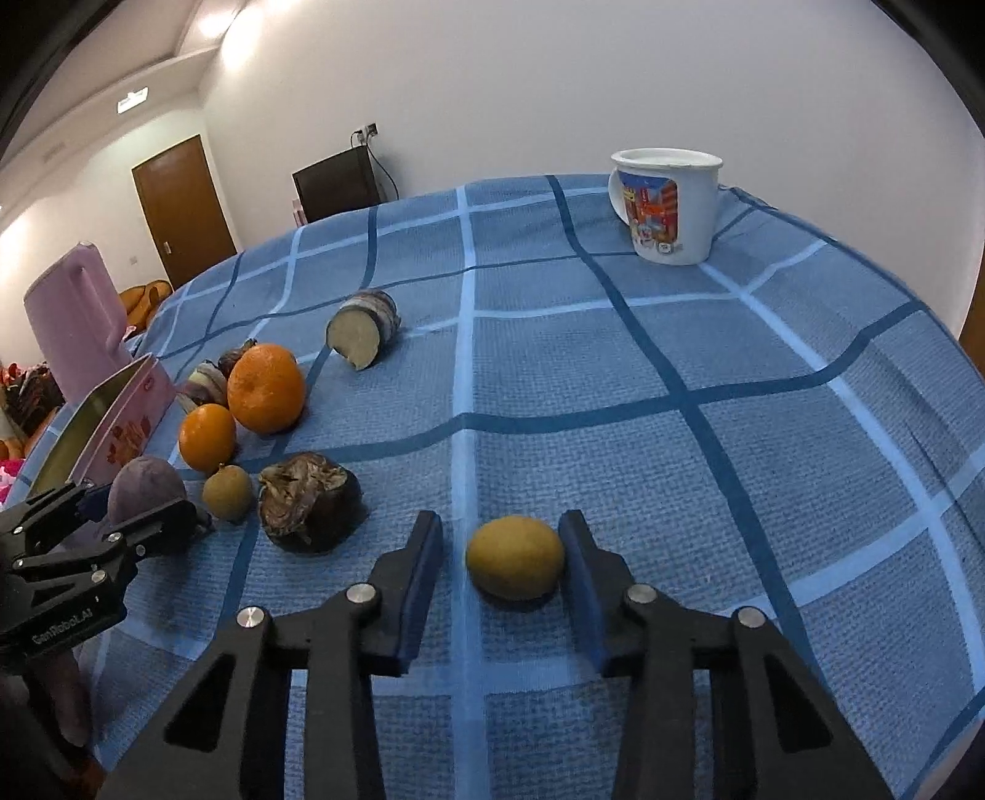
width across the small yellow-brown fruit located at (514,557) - 1.1 inches
